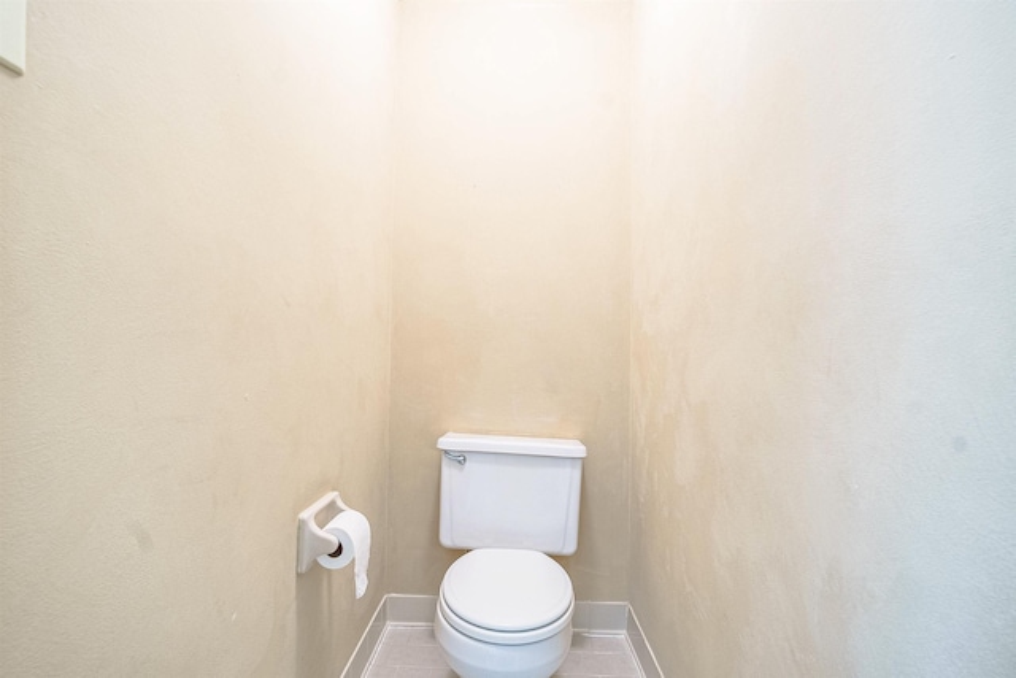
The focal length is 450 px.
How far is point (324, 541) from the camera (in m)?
1.062
